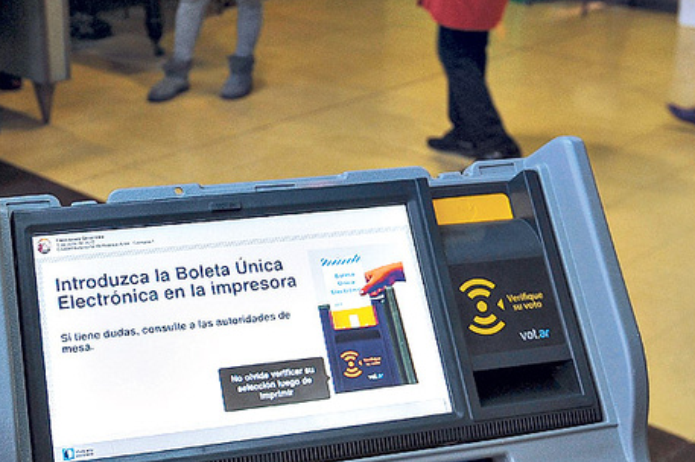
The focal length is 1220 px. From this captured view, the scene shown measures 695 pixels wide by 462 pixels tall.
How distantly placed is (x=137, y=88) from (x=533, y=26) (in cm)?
261

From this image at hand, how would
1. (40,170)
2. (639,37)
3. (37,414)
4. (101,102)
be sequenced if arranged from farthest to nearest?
(639,37) → (101,102) → (40,170) → (37,414)

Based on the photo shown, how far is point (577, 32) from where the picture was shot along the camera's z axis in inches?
281

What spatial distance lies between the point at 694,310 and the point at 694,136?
1.77 meters

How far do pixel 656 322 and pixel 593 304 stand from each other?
2.27 meters

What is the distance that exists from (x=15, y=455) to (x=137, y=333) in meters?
0.20

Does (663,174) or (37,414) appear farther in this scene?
(663,174)

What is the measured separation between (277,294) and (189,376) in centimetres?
14

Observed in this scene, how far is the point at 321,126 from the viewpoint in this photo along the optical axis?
5286mm

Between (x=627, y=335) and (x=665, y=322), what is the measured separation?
7.54ft

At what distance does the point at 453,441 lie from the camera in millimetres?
1361

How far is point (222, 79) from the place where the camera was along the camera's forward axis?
6.00 m

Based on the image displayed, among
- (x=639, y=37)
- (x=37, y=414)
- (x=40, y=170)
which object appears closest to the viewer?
(x=37, y=414)

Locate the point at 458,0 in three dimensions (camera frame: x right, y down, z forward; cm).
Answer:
(41, -85, 448)

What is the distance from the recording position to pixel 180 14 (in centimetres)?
565

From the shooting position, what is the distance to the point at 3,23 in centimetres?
514

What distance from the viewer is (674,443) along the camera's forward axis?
3022mm

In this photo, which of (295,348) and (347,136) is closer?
(295,348)

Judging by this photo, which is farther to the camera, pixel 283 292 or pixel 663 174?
pixel 663 174

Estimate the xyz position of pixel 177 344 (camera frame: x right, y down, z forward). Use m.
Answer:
(-0.19, 0.12, 1.34)

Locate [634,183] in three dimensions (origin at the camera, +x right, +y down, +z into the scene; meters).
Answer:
(1.10, -0.19, 4.72)

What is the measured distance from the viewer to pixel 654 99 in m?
5.83

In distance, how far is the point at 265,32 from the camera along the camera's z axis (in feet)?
23.0
